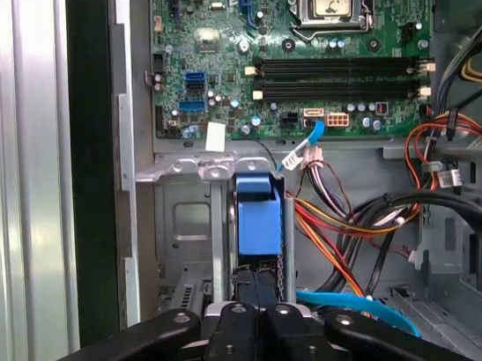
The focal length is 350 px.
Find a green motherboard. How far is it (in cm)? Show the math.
Location: (244, 61)
Endpoints: (152, 38), (429, 38)
Size in the image = 429 - 152 = 277 px
Actual size ≈ 25.1 cm
Distance from the camera = focal length · actual size / size in the image = 350 · 25.1 / 277 = 31.7 cm
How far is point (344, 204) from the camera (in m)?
0.329
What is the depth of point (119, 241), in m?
0.164
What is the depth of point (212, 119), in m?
0.317
